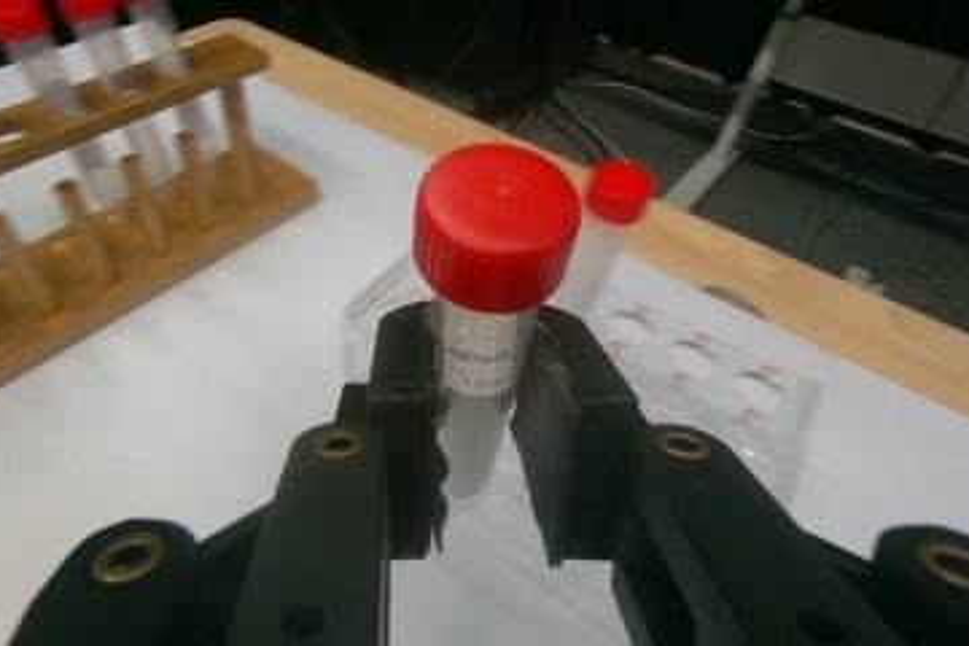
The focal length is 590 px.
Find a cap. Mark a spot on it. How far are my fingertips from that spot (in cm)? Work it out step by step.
Where the fingertips would meet: pixel (465, 356), depth ≈ 11.2 cm
Cap: pixel (496, 197), depth ≈ 6.3 cm
Ahead = object depth - fingertip depth = 6.3 - 11.2 = -4.9 cm
Right of the fingertips ≈ 0.0 cm
Down from the fingertips ≈ -2.0 cm
Straight-line distance = √(ahead² + right² + down²) = √((-4.9)² + 0.0² + (-2.0)²) = 5.3 cm
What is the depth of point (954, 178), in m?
1.571
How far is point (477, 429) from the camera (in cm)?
9.4
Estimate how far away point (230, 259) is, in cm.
33.5
